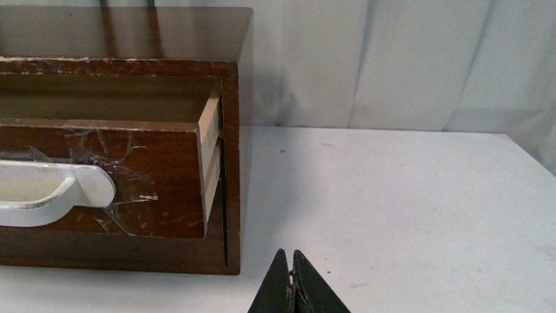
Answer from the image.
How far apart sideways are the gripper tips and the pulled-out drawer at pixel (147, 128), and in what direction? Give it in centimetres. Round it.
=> 6 cm left
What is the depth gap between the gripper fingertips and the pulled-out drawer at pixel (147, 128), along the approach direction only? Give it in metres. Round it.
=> 0.11 m
